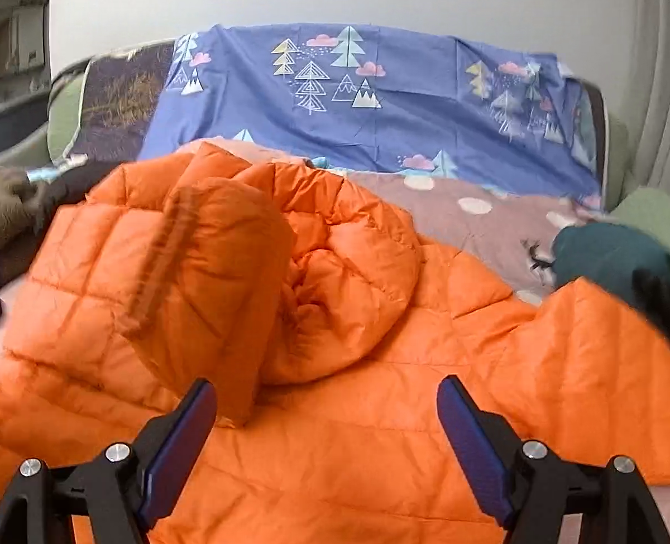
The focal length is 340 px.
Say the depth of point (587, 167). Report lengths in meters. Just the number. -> 0.862
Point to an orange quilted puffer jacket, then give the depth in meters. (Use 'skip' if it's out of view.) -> (334, 458), 0.189 m
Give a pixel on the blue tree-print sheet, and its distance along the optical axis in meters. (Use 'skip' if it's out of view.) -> (362, 101), 0.924 m
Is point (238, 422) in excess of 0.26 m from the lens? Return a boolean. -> false
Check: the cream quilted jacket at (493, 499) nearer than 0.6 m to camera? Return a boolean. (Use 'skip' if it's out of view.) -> skip
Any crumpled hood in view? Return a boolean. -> true
